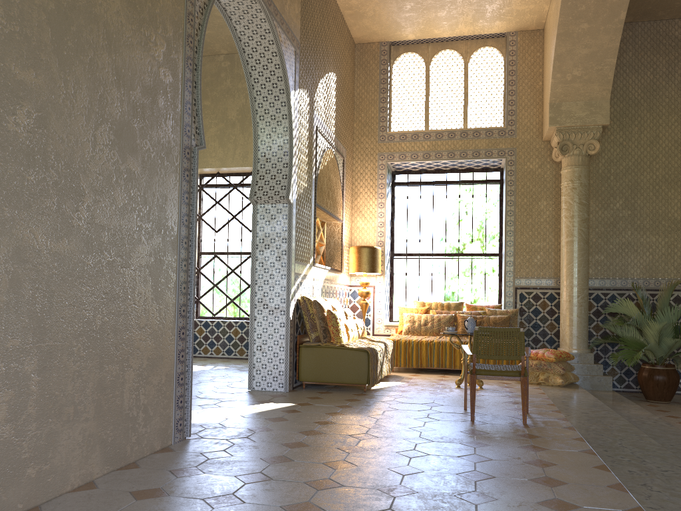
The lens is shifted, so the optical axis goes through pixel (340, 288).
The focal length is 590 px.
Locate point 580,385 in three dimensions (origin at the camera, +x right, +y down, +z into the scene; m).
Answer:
(4.95, 2.00, 12.13)

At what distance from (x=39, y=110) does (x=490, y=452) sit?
4957 millimetres

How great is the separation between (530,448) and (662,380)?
22.6 feet

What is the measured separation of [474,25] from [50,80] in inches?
462

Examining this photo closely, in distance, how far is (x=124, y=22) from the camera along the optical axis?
505cm

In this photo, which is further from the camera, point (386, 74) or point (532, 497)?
point (386, 74)

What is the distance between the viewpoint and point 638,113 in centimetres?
1325

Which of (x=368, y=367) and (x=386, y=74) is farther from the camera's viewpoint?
(x=386, y=74)

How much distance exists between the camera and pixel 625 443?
21.2ft

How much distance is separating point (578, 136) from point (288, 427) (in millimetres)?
9360

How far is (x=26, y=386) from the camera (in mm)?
4001

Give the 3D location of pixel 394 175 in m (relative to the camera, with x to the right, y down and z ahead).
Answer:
(1.42, -2.95, 15.37)

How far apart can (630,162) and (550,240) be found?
2.42m

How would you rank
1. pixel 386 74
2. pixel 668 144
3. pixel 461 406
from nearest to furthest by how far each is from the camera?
pixel 461 406, pixel 668 144, pixel 386 74

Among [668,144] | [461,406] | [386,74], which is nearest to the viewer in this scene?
[461,406]

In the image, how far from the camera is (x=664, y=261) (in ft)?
42.8

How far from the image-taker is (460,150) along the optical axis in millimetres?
14080

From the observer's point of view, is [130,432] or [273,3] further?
[273,3]

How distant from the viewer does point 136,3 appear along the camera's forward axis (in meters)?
5.22

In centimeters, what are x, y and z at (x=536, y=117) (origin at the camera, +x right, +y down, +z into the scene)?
(456, -398, 1372)

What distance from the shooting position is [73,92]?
4.42 metres

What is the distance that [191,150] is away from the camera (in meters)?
6.28

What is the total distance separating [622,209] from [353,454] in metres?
10.3
